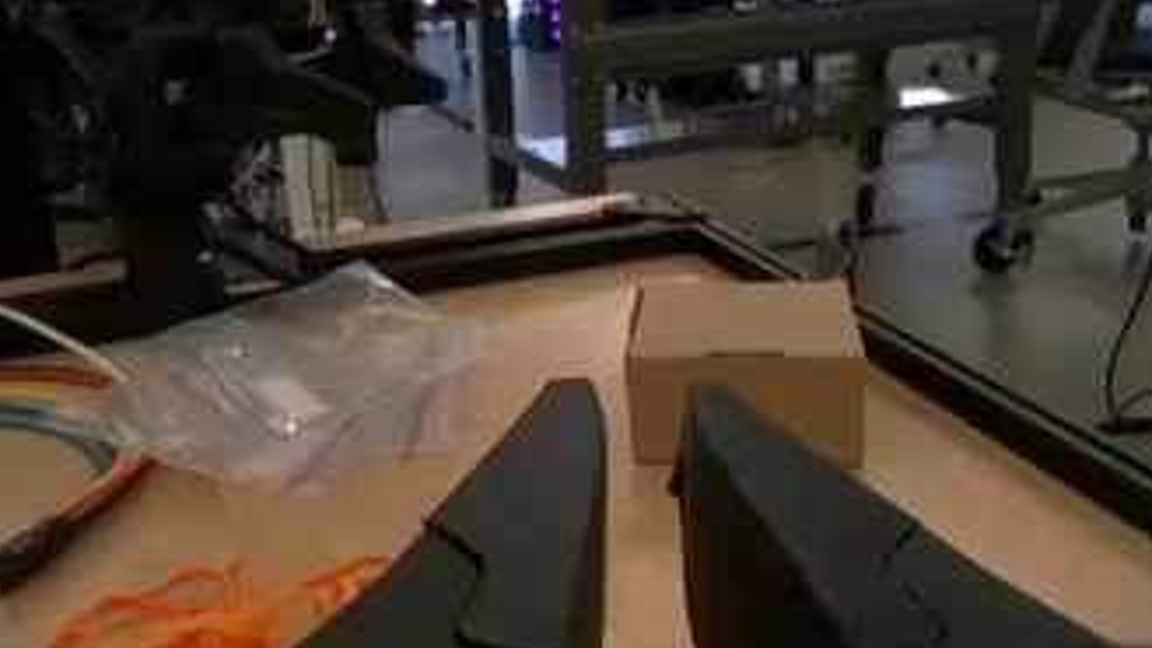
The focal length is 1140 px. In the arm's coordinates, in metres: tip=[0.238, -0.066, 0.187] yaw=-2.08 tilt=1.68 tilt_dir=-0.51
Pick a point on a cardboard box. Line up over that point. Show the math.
Cardboard box: at (765, 338)
Spot straight below the gripper: below the picture
Offset right in the picture ~ 0.092 m
Offset up in the picture ~ 0.389 m
Picture right, in the arm's axes = (cos(yaw), sin(yaw)) = (cos(-2.08), sin(-2.08)) = (-0.487, -0.873)
Picture up, in the arm's axes = (-sin(yaw), cos(yaw)) = (0.873, -0.487)
Move = offset right * picture right + offset up * picture up = 0.092 * (-0.487, -0.873) + 0.389 * (0.873, -0.487) = (0.295, -0.270) m
Target = tip + move = (0.238, -0.066) + (0.295, -0.270) = (0.533, -0.336) m
Distance to move = sqrt(0.295**2 + (-0.270)**2) = 0.400 m
Lined up already (within 0.02 m)? 0.400 >= 0.02, so no
